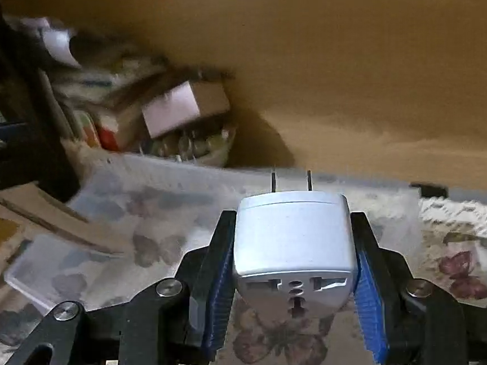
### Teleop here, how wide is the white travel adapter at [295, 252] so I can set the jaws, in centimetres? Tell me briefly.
Side to side, the width of the white travel adapter at [295, 252] is about 3.5 cm.

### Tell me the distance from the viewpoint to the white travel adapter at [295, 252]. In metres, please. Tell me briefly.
The camera is separated from the white travel adapter at [295, 252] by 0.095 m.

